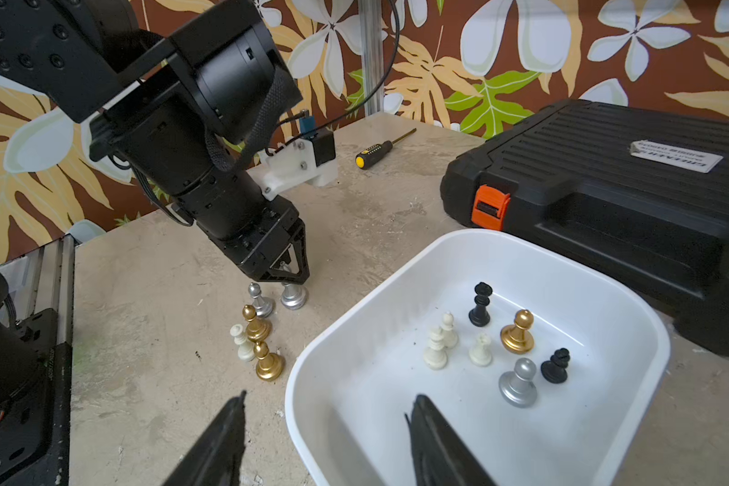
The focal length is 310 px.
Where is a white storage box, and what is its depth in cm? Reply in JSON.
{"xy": [363, 420], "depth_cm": 24.6}
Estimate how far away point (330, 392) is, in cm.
25.6
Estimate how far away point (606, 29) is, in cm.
41.3
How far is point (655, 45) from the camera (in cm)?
38.5
